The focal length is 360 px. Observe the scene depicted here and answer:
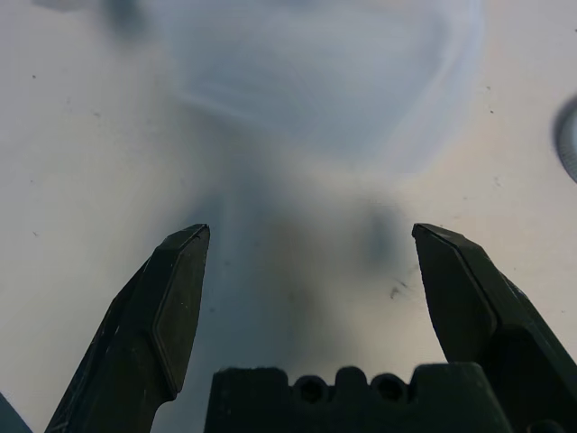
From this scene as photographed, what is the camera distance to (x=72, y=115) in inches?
8.08

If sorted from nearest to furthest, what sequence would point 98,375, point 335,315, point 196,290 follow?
point 98,375 → point 196,290 → point 335,315

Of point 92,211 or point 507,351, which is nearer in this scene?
point 507,351

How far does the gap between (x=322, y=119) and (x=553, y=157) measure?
0.111m

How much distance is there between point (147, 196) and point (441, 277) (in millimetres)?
144

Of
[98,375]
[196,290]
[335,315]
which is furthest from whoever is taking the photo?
[335,315]

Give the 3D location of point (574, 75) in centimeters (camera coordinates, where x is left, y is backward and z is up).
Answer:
(-14.6, -17.5, 7.1)

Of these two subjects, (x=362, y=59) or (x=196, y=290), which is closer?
(x=196, y=290)

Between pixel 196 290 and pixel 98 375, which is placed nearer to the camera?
pixel 98 375

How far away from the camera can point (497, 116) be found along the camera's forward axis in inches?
6.87

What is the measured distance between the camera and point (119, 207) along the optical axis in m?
0.184

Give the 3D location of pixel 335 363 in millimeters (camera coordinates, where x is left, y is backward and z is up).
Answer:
(-23, -152, -63)

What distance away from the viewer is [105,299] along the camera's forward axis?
170 mm

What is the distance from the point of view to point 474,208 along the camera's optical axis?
0.163 m

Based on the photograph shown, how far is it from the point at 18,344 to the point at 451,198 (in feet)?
0.707

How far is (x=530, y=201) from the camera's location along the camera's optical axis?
16.1cm

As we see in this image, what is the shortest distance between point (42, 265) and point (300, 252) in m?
0.131

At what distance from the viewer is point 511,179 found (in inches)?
6.51

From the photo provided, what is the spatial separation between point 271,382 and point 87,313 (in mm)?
141

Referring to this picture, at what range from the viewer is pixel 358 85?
18.8 cm

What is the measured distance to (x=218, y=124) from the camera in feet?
0.627

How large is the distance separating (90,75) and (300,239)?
16.2 cm

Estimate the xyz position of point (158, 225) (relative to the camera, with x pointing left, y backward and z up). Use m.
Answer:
(0.062, -0.179, -0.004)
